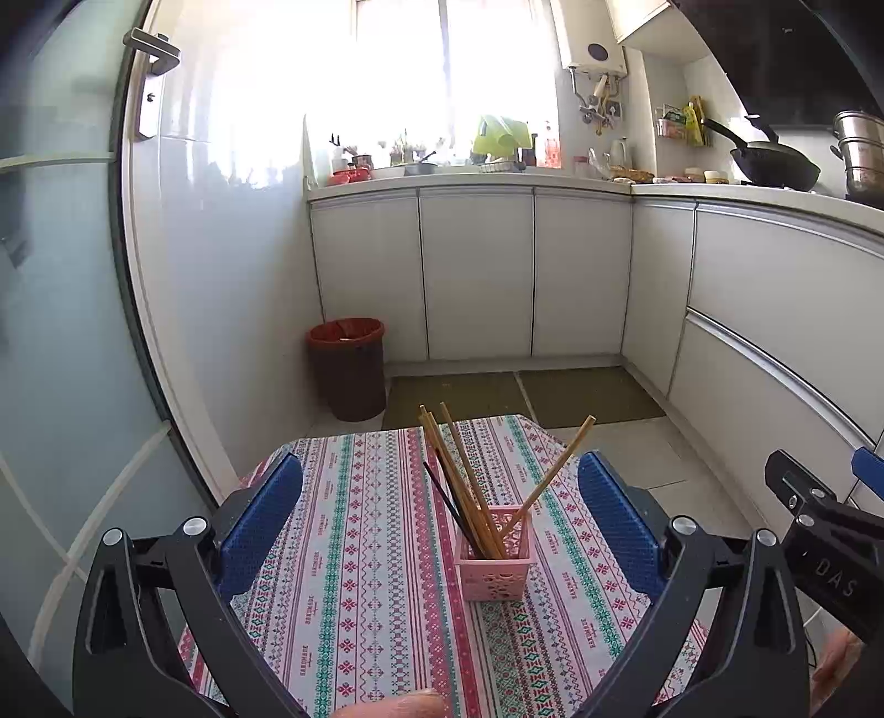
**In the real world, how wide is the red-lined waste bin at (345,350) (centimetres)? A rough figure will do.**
around 24 cm

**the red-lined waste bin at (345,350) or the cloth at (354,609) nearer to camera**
the cloth

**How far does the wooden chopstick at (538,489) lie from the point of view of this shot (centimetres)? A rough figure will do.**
around 33 cm

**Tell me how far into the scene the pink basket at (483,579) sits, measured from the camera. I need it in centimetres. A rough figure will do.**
around 30 cm

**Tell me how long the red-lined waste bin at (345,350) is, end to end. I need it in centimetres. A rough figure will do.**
around 37 cm

